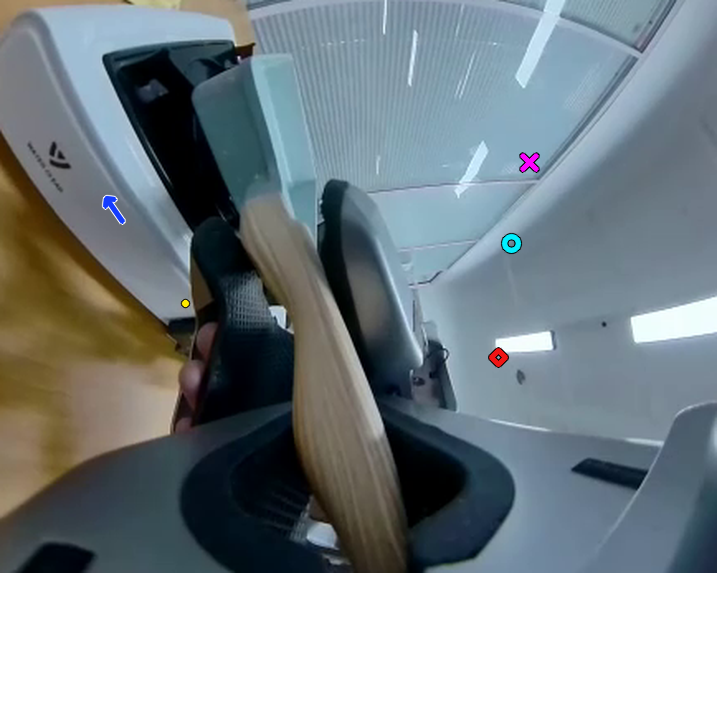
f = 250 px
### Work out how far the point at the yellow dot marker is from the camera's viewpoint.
Approximately 0.14 metres.

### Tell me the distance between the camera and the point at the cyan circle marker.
It's roughly 2.71 metres from the lens.

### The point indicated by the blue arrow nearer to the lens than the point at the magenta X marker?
Yes.

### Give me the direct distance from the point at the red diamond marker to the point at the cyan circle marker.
About 1.56 metres apart.

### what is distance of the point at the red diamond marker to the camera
Its depth is about 3.20 metres.

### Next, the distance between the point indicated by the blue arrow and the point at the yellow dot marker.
Around 0.08 metres.

